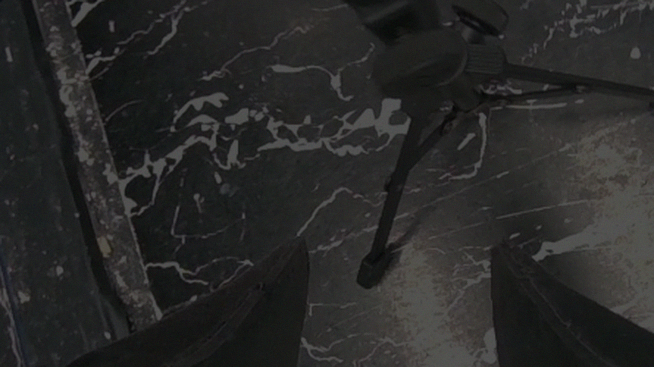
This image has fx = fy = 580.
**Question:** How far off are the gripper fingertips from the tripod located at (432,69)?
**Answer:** Approximately 48mm.

